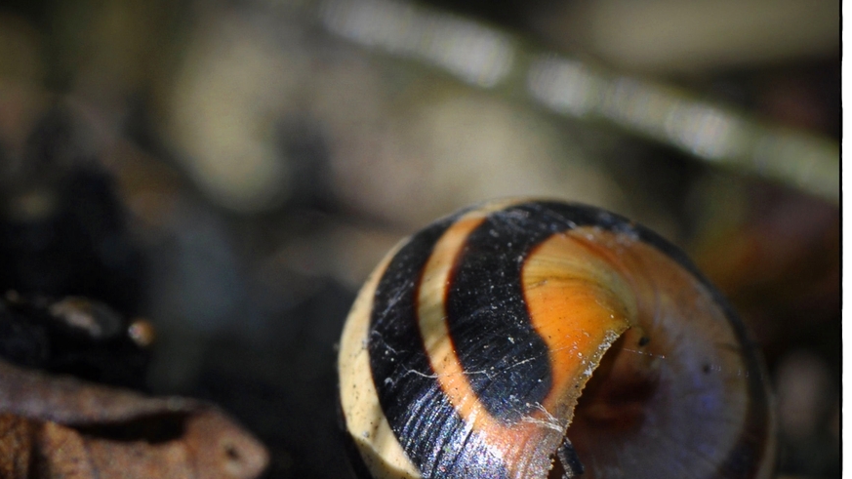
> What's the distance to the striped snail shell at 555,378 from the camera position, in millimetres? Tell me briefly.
The striped snail shell at 555,378 appears at a camera distance of 59 mm.
